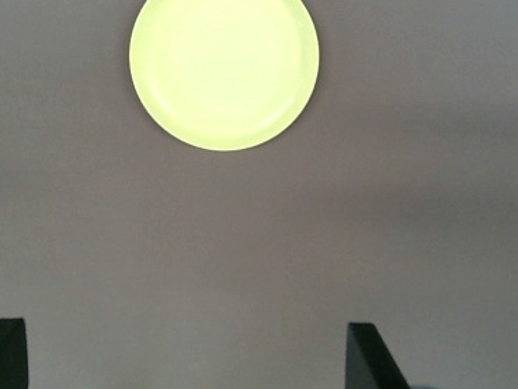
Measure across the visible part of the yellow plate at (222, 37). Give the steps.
True span ≈ 18.3 cm
Edges: (129, 56), (317, 56)
Span in the image = 317 - 129 = 188 px
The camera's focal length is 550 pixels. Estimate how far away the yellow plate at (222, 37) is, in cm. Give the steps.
Depth = focal length × true span / span in the image = 550 × 18.3 / 188 = 53.5 cm
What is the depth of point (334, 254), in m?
0.596
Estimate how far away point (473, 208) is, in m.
0.578
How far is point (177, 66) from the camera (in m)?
0.542
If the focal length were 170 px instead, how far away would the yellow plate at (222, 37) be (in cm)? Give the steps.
Depth = focal length × true span / span in the image = 170 × 18.3 / 188 = 16.5 cm
